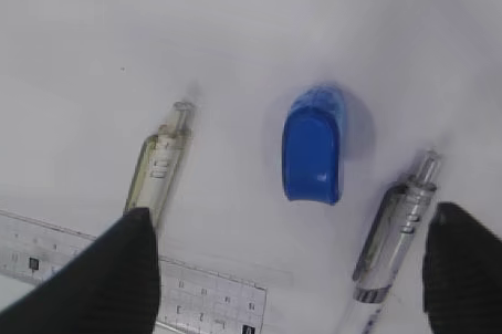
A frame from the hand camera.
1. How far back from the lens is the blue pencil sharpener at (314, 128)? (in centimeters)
17.1
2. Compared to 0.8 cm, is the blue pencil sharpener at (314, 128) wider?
yes
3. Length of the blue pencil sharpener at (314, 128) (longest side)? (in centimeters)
4.1
